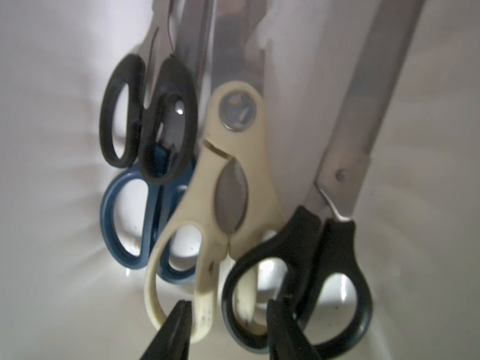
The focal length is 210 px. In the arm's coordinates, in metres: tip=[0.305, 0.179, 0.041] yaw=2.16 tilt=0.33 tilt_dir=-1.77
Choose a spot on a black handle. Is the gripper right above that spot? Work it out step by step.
Black handle: pixel (128, 74)
Where the gripper would land: (228, 305)
Error right in the picture ≈ -0.055 m
Error up in the picture ≈ 0.098 m
Picture right, in the arm's axes = (cos(yaw), sin(yaw)) = (cos(2.16), sin(2.16)) = (-0.556, 0.831)
Picture up, in the arm's axes = (-sin(yaw), cos(yaw)) = (-0.831, -0.556)
Move = error right × picture right + error up × picture up = -0.055 × (-0.556, 0.831) + 0.098 × (-0.831, -0.556) = (-0.051, -0.100) m
Target = tip + move = (0.305, 0.179) + (-0.051, -0.100) = (0.254, 0.079) m
Distance to move = √((-0.051)² + (-0.100)²) = 0.112 m
Lined up (within 0.02 m)? 0.112 ≥ 0.02, so no
